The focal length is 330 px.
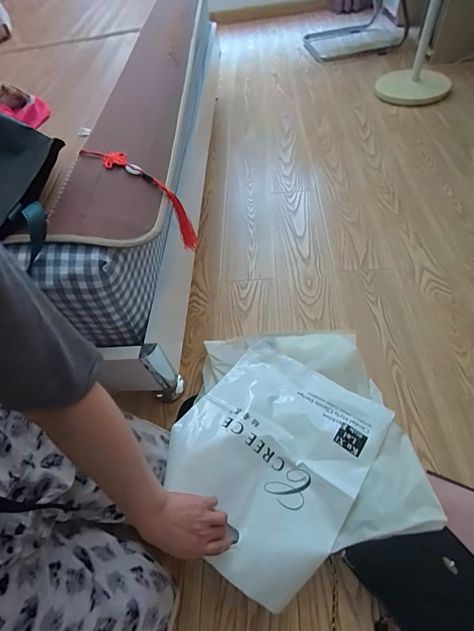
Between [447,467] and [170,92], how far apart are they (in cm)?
100.9

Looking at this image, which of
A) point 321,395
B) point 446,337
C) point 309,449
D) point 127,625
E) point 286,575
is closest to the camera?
point 127,625

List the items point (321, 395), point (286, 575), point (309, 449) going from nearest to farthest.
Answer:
point (286, 575) → point (309, 449) → point (321, 395)

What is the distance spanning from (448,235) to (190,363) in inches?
36.72

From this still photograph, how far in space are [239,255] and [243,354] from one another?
1.486 feet

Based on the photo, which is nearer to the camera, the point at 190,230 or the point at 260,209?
the point at 190,230

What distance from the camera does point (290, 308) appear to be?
36.90 inches

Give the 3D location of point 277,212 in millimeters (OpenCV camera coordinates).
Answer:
(149, -378, 1193)

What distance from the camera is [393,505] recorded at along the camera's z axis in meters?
0.541

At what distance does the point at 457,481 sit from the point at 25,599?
0.710m

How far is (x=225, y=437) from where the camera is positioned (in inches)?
23.75

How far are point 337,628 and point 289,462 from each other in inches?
10.25

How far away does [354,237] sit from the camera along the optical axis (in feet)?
3.519

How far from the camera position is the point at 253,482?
58.4 centimetres

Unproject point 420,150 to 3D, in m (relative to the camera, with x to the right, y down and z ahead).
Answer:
(0.843, -0.762, 1.497)

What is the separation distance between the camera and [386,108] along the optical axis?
5.814 ft

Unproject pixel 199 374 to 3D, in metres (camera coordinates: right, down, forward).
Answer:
(-0.098, 0.154, 0.846)

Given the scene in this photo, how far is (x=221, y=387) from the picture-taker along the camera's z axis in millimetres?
711

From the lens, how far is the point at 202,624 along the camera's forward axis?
562mm

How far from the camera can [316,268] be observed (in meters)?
1.015

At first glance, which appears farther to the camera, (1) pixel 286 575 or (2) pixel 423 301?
(2) pixel 423 301

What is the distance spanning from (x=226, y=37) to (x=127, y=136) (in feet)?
6.431

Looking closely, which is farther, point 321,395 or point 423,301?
point 423,301
